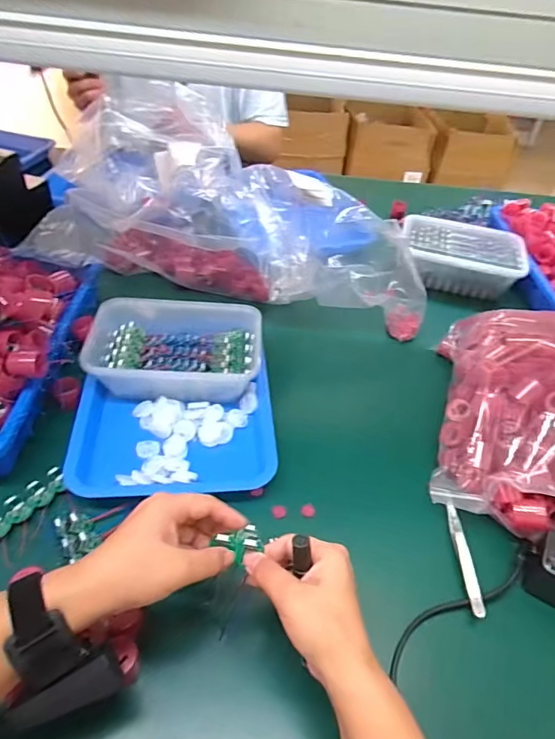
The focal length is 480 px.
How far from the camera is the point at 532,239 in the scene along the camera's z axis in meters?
0.856

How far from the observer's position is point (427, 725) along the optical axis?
41.4 cm

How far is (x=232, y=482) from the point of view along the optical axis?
52.7cm

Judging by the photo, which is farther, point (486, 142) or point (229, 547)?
point (486, 142)

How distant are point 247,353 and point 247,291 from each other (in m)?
0.184

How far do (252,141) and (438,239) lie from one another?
62.1cm

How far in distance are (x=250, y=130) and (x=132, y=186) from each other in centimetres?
45.6

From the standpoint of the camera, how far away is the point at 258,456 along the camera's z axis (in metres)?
0.554

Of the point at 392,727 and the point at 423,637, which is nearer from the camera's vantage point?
the point at 392,727

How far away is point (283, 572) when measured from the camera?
0.353 meters

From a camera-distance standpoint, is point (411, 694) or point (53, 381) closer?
point (411, 694)

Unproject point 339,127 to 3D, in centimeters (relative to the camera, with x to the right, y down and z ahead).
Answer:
(32.1, -125.8, 248.1)

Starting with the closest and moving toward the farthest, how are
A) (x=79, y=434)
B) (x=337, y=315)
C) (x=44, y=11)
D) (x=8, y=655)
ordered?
(x=8, y=655) → (x=44, y=11) → (x=79, y=434) → (x=337, y=315)

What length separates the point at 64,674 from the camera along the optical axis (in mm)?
326

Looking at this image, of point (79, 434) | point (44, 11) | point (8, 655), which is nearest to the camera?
point (8, 655)

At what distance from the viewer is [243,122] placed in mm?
1187

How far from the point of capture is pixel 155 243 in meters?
0.839

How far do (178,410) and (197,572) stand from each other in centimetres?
27.0

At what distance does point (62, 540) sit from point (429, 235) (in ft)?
2.467

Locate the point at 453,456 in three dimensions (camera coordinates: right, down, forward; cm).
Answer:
(20.1, 9.9, 54.6)

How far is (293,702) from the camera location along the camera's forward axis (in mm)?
391

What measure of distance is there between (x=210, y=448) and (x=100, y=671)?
0.846 feet

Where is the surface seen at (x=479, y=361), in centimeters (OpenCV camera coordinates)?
(24.8, -1.0, 58.6)
